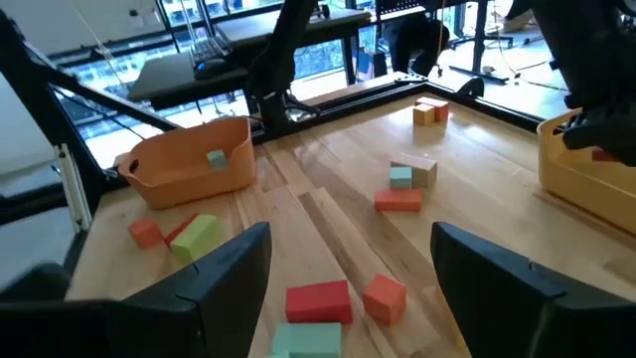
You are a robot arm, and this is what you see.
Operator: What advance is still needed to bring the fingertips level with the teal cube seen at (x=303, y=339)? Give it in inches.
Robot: 4.7in ahead.
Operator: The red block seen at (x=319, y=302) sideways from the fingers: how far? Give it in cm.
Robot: Probably 1.5cm to the left.
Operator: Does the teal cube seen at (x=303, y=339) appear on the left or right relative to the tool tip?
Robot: Easy: left.
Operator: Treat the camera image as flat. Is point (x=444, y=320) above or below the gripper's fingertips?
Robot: Point (x=444, y=320) appears below the gripper's fingertips in the camera image.
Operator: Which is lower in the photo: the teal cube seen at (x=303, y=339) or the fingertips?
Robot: The teal cube seen at (x=303, y=339) is lower in the photo.
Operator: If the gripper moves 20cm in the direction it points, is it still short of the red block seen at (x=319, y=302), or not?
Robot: no
